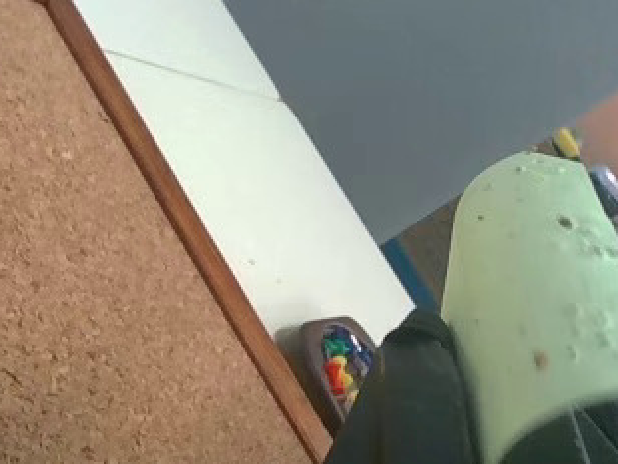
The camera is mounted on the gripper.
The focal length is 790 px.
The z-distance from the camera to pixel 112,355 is 19.5 cm.
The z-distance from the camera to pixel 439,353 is 8.1 cm.
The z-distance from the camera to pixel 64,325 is 18.6 cm.
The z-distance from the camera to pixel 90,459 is 16.7 cm.
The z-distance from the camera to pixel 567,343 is 7.7 cm.
